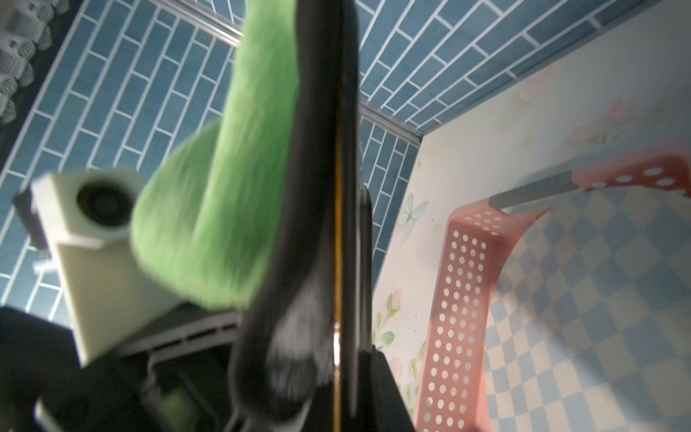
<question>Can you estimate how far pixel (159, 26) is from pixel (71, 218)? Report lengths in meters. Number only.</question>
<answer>0.686</answer>
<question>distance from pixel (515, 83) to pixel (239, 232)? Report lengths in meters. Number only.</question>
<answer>0.553</answer>
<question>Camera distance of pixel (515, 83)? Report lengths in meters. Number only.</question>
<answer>0.436</answer>
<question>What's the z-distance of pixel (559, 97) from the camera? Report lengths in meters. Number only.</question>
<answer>0.344</answer>
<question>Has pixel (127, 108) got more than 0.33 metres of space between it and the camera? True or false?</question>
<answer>true</answer>
